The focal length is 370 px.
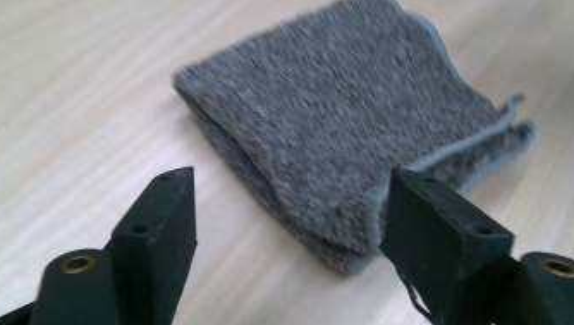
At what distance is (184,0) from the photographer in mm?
259

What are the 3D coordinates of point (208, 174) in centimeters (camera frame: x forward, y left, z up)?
(18.7, 4.0, -0.6)

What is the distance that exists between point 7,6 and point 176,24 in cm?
10.7

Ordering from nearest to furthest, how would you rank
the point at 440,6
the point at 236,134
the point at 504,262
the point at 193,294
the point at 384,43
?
the point at 504,262 → the point at 193,294 → the point at 236,134 → the point at 384,43 → the point at 440,6

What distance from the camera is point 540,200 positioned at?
21.6cm

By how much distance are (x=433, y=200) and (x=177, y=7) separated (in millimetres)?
230

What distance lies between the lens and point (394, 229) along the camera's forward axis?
10.2 cm

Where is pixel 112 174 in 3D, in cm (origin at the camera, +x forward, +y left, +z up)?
(17.8, 8.6, -0.6)

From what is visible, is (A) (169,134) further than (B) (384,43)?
No

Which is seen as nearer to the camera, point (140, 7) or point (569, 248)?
point (569, 248)

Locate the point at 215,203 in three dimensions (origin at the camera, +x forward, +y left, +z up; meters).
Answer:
(0.179, 0.035, -0.020)

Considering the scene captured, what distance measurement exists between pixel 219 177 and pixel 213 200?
0.013 meters

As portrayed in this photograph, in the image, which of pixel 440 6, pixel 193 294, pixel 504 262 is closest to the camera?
pixel 504 262

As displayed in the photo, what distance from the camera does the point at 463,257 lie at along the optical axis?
2.94 inches

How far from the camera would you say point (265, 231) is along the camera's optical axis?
0.176m

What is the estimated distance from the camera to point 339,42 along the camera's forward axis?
230 mm

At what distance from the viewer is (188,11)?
0.254 metres

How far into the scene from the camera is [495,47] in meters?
0.289

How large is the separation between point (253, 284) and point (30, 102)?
15.4 cm

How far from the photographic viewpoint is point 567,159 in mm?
238

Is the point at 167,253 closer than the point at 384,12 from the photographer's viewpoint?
Yes

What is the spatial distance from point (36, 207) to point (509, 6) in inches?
14.56
